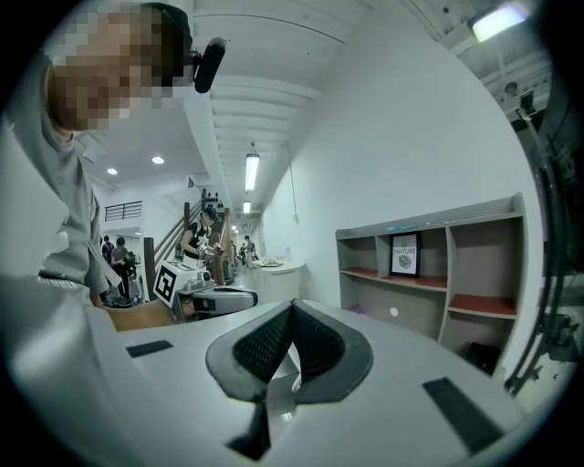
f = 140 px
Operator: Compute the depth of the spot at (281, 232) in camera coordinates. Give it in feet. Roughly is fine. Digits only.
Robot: 9
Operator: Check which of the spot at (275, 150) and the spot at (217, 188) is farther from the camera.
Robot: spot at (217, 188)
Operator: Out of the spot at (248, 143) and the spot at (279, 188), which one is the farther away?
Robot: spot at (279, 188)
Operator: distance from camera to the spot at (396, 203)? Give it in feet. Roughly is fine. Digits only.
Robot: 2
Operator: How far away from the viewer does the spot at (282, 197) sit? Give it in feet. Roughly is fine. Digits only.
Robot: 8
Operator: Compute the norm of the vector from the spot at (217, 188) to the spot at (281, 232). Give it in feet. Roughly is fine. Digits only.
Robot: 6
